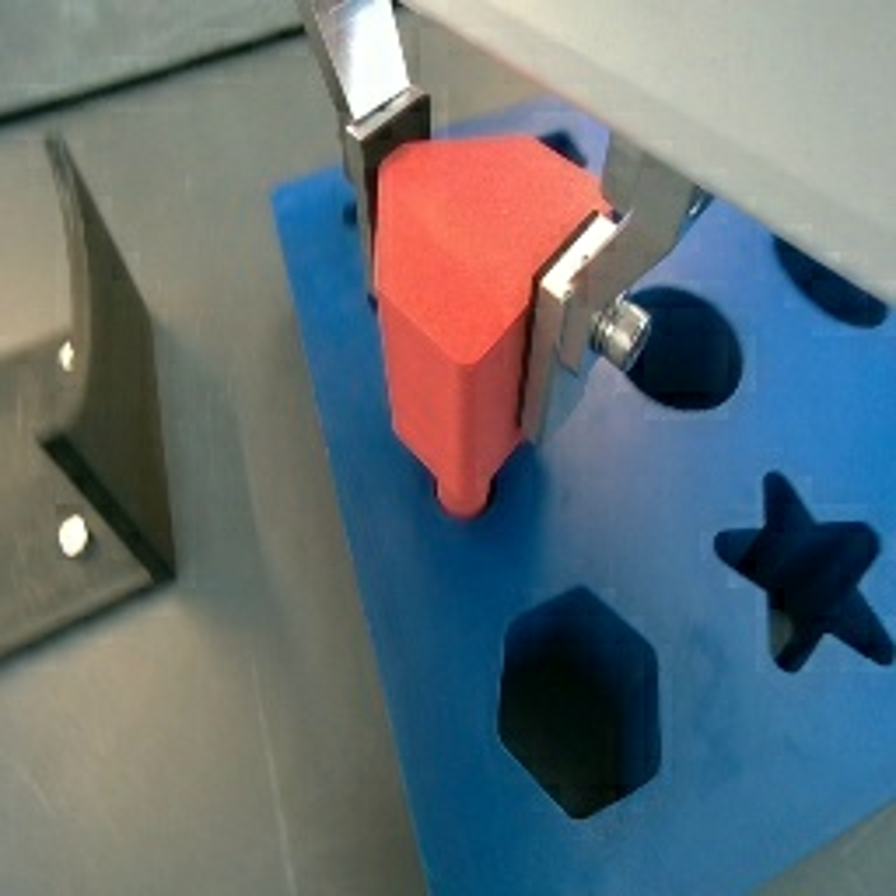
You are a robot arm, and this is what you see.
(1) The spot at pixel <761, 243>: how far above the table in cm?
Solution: Approximately 5.0 cm
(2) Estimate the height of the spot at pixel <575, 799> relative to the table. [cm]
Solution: Approximately 0.0 cm
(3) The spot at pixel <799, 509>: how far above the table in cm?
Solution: Approximately 4.8 cm
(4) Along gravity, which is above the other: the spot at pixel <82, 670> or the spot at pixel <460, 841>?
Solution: The spot at pixel <460, 841>
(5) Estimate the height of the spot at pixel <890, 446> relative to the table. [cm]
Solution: Approximately 5.1 cm
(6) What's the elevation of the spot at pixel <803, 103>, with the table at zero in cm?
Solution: Approximately 14.9 cm
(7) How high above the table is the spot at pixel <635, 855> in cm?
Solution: Approximately 5.0 cm
